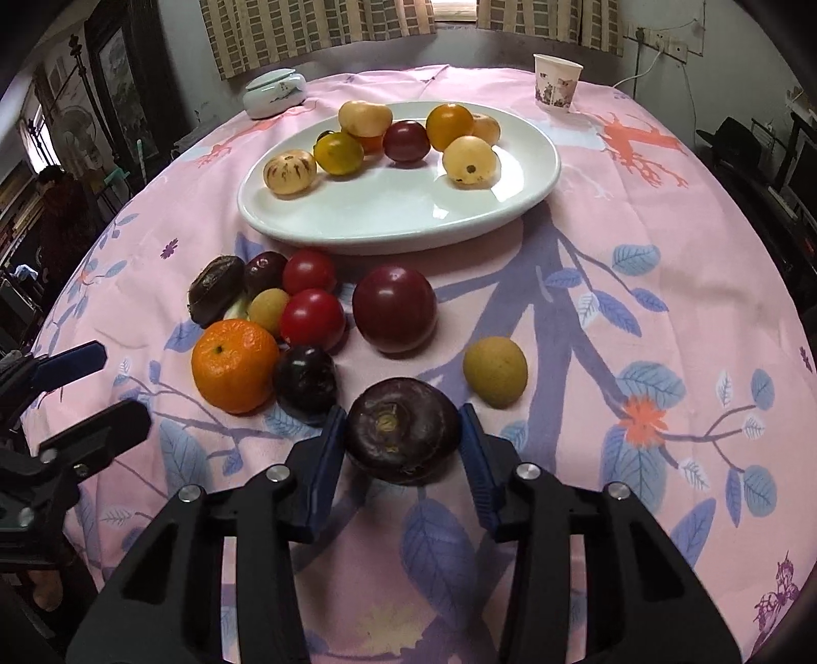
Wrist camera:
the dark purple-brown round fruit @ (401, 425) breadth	3.9 cm
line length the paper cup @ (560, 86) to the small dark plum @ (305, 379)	46.8 cm
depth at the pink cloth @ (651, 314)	13.9 cm
